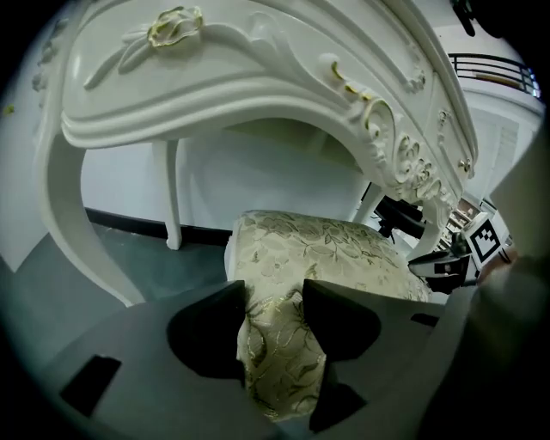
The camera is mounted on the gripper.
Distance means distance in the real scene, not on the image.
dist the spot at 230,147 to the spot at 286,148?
0.206 metres
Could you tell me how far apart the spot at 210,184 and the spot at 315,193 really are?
0.462 metres
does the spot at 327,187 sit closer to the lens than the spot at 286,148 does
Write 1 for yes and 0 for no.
0
